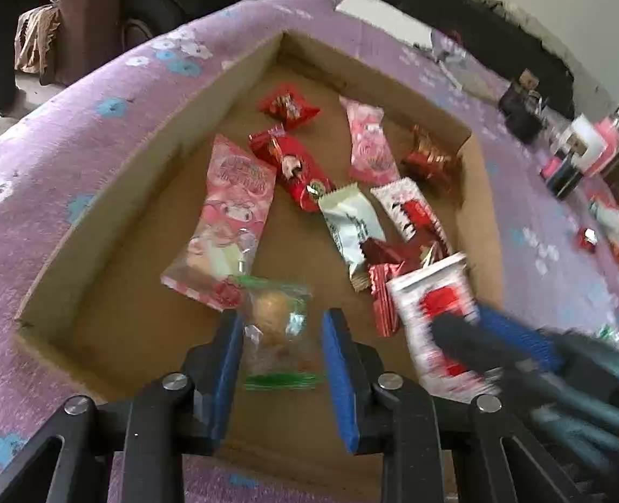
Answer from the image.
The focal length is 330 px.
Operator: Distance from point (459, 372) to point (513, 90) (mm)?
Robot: 541
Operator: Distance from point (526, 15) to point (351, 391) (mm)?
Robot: 1924
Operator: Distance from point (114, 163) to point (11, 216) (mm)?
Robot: 66
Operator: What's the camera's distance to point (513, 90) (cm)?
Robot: 45.1
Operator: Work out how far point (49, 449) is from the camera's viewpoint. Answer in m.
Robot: 0.047
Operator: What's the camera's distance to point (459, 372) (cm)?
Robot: 13.4
